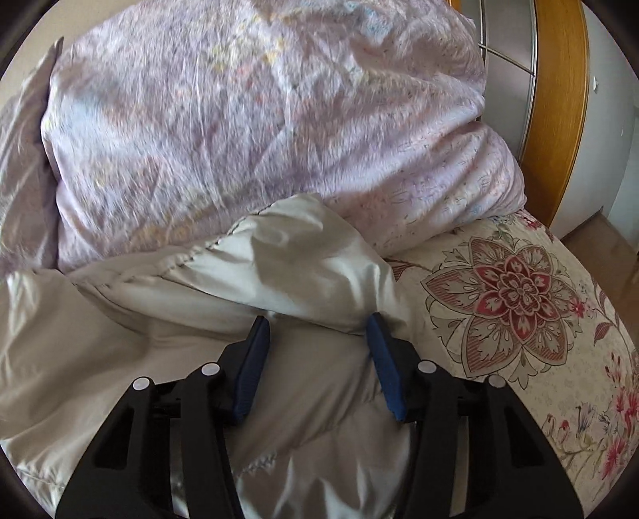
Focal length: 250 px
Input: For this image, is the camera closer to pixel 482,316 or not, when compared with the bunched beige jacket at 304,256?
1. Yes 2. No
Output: 2
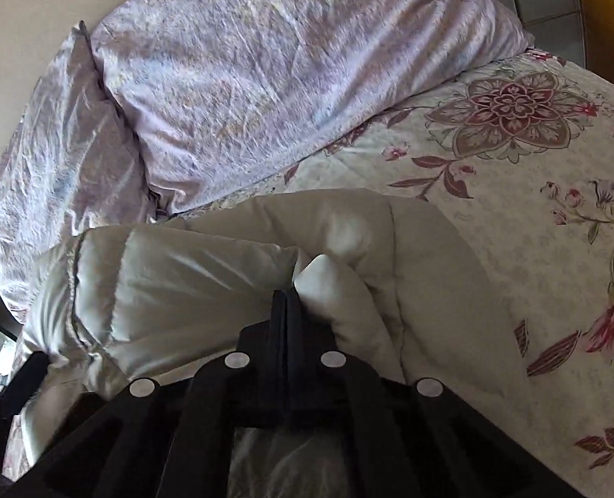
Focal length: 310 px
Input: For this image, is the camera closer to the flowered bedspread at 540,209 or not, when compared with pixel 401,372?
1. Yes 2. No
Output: 2
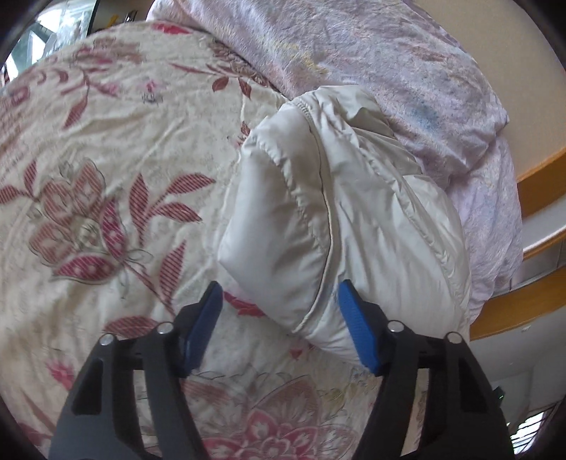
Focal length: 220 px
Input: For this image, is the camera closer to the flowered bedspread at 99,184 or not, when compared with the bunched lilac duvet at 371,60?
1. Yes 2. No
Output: 1
